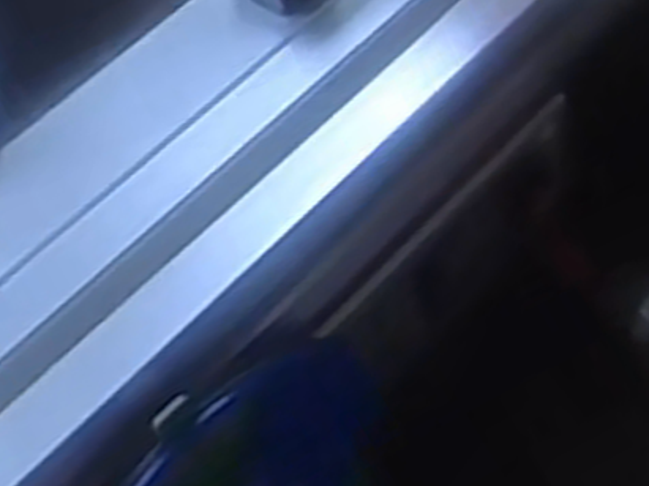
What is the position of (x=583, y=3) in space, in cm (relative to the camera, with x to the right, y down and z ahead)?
(7.1, -6.6, 32.8)

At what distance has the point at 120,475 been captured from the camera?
11.26 inches

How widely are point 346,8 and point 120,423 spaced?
12.4 centimetres

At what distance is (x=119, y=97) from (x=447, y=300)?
0.369ft

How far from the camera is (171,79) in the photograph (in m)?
0.318

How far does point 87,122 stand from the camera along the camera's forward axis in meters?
0.312

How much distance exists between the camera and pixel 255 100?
0.316 metres

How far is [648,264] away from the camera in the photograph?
46.7cm

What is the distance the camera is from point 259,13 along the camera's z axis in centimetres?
32.8

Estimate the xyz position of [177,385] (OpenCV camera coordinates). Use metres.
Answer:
(-0.032, 0.032, 0.285)

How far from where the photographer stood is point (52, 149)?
309 millimetres

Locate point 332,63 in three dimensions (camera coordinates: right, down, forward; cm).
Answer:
(0.3, -4.7, 32.3)

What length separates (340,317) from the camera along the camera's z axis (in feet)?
1.041

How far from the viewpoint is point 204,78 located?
31.8 cm

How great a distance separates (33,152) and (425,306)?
0.375ft

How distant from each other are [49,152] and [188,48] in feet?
0.143
